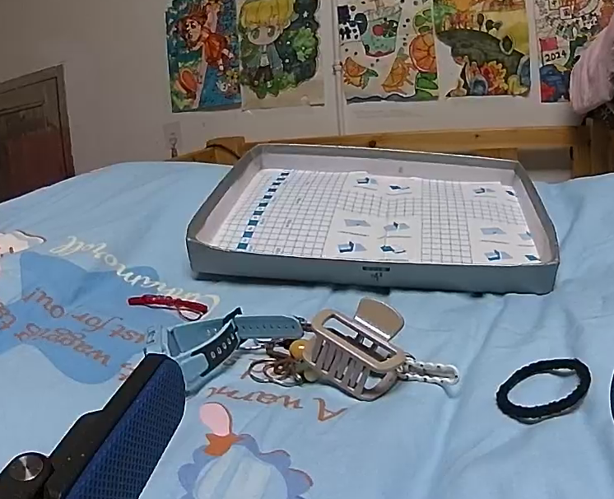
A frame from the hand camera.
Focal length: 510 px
Input: distance from camera to the surface at (x=325, y=229)?
Output: 54.0 cm
Input: distance from camera to the surface at (x=281, y=206)?
Output: 58.8 cm
Input: distance from camera to the surface at (x=110, y=120)?
Output: 162.4 cm
Input: distance from camera to the surface at (x=62, y=242)?
Output: 49.7 cm
Input: distance from camera to the surface at (x=229, y=378)?
Output: 33.6 cm
Input: distance from camera to the surface at (x=609, y=265)?
Output: 40.6 cm
Input: What is the distance between the camera and the surface at (x=86, y=483)?
Output: 7.1 cm
